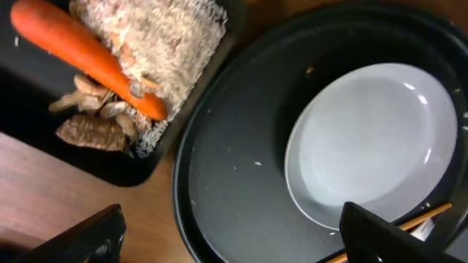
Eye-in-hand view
Query: Which direction along each gripper axis, and how far, to get the fingertips on the shallow black tray at 25,96?
Result: Left by 18.3 centimeters, then up by 1.0 centimeters, then forward by 12.9 centimeters
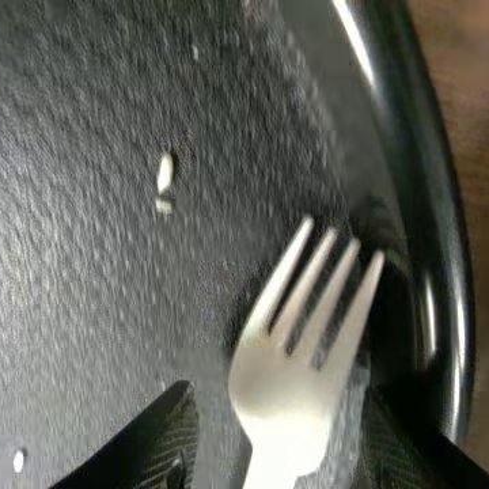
Query: Which direction along each gripper axis, and how far, to get the fingertips on the white plastic fork at 291,367?
Result: Right by 0.3 centimeters, then up by 0.9 centimeters, then forward by 0.2 centimeters
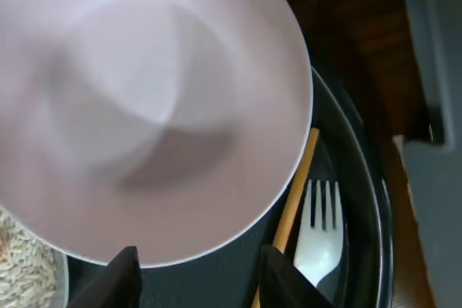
Query: Which direction along each gripper axis, and how far, to get the fingertips on the white bowl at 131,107?
Result: Left by 3.2 centimeters, then up by 1.4 centimeters, then forward by 8.2 centimeters
